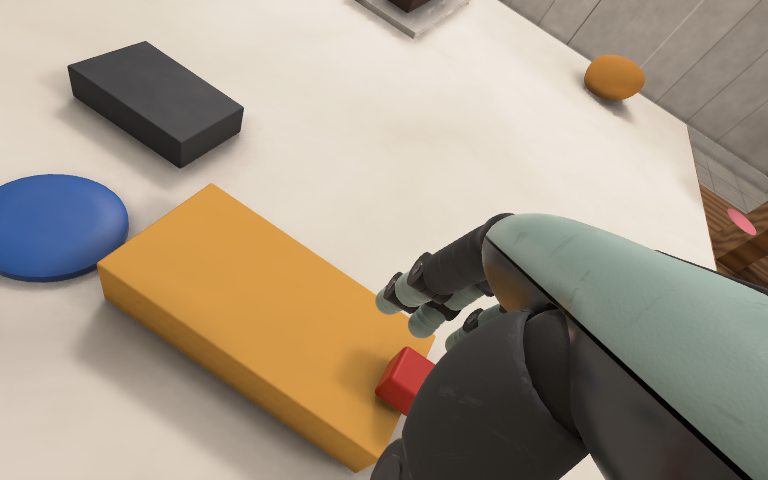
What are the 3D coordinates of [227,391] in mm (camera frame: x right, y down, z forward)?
(-115, 111, 305)

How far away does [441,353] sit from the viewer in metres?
0.395

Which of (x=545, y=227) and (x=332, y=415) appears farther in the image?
(x=332, y=415)

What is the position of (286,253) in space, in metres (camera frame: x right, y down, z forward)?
(-0.079, 0.011, 0.337)

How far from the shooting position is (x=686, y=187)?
866mm

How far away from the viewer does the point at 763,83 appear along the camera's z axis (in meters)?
3.171

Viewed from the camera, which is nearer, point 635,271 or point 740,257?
point 635,271

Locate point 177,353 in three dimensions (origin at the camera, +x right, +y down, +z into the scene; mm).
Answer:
(-153, 84, 307)

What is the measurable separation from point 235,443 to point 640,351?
0.975ft

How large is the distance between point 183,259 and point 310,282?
0.307 ft

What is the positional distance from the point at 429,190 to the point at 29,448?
437mm

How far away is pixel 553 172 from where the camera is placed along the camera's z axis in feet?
2.256

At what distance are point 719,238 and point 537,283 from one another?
61.13 inches

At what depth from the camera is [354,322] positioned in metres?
0.324

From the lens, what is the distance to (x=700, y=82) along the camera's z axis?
3331 mm

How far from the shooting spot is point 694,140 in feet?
11.601

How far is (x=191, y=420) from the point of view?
286mm

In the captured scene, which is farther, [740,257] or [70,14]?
[740,257]

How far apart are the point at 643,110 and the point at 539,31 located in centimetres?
34.2

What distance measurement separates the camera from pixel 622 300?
0.064 metres

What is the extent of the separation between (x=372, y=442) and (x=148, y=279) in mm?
187

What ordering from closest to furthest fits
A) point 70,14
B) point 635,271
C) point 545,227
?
point 635,271, point 545,227, point 70,14

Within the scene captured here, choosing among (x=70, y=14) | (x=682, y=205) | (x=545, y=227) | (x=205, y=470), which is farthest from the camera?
(x=682, y=205)
